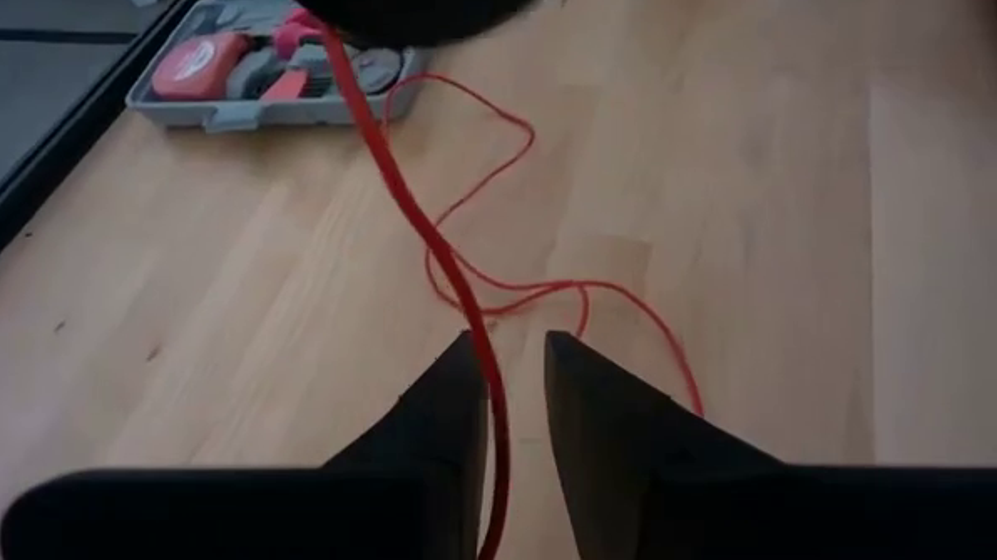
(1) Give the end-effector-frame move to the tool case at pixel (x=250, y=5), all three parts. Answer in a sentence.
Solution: The end effector reaches the tool case at pixel (x=250, y=5) with its fingertips after moving 0.173 m to the left, 0.100 m up and 0.346 m forward.
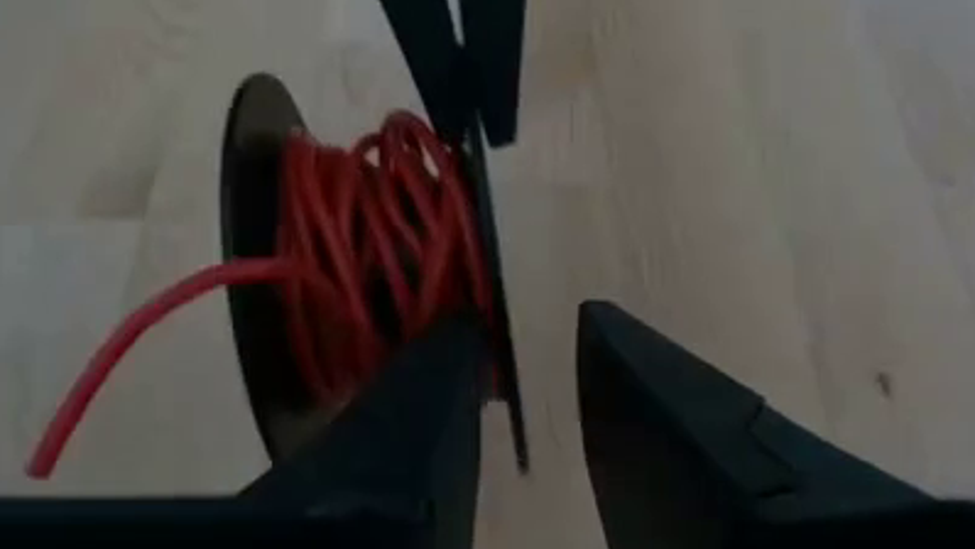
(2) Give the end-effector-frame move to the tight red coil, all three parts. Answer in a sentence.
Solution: The end effector reaches the tight red coil with its fingertips after moving 0.022 m to the left, 0.009 m up and 0.013 m forward.
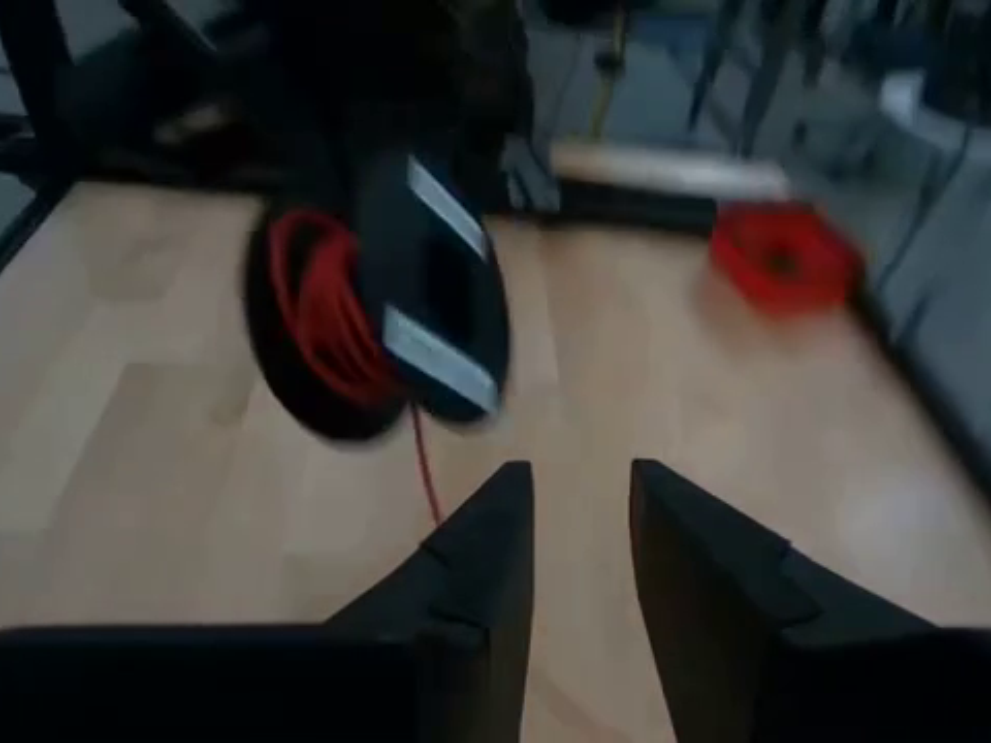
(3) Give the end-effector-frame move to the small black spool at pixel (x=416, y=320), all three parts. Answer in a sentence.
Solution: The end effector reaches the small black spool at pixel (x=416, y=320) with its fingertips after moving 0.035 m to the left, 0.013 m up and 0.053 m forward.
